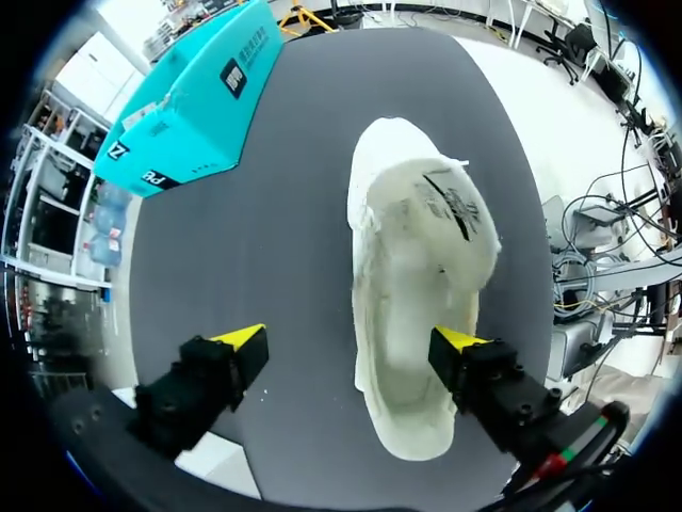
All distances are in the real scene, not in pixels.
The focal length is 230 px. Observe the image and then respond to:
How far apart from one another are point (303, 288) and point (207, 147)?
0.701ft

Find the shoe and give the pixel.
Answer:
(416, 309)

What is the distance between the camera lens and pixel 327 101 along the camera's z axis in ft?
0.91

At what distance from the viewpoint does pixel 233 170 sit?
0.28 metres

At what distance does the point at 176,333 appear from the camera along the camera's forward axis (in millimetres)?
249

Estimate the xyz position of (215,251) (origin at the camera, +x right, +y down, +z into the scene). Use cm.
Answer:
(-17.1, 0.1, 25.9)

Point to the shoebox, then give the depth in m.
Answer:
(193, 96), 0.164 m

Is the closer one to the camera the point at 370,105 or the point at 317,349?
the point at 317,349

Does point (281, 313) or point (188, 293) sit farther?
point (188, 293)

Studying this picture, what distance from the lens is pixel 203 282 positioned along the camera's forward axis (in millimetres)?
255

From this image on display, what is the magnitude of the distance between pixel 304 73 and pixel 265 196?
25.7 cm

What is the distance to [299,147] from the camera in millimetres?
268

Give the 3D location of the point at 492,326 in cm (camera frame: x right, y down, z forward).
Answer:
(15.5, 8.1, 19.1)

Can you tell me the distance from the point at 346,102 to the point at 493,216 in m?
0.25

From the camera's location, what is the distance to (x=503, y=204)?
8.41 inches

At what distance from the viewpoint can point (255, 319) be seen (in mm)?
233

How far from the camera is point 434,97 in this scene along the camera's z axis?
254 mm

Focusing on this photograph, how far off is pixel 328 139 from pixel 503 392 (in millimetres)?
295
